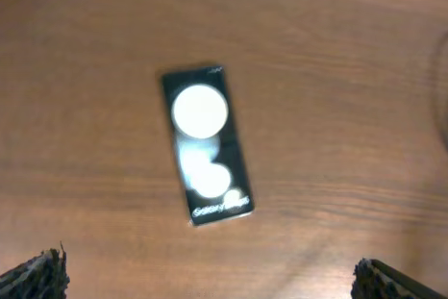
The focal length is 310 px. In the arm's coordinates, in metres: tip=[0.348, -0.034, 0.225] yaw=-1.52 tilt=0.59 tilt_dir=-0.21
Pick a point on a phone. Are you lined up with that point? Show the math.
Phone: pixel (206, 146)
Going straight down, the gripper lands at: (177, 220)
Offset right in the image ~ 0.029 m
Offset up in the image ~ 0.079 m
Image right, in the arm's axes = (cos(yaw), sin(yaw)) = (cos(-1.52), sin(-1.52)) = (0.051, -0.999)
Image up, in the arm's axes = (-sin(yaw), cos(yaw)) = (0.999, 0.051)
Move = offset right * image right + offset up * image up = 0.029 * (0.051, -0.999) + 0.079 * (0.999, 0.051) = (0.080, -0.025) m
New position = tip + move = (0.348, -0.034) + (0.080, -0.025) = (0.428, -0.059) m
Length of the move = sqrt(0.080**2 + (-0.025)**2) = 0.084 m
Lined up (within 0.02 m)? 0.084 >= 0.02, so no
